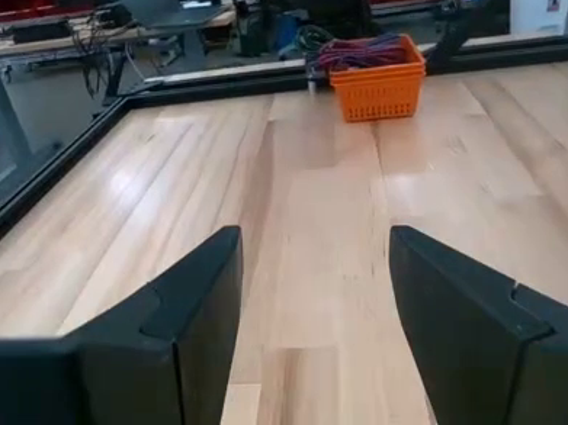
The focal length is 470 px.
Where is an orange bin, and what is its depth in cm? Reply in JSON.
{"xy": [378, 92], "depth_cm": 57.4}
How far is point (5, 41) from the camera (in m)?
2.323
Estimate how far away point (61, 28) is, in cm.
220.2
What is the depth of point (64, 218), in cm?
49.8
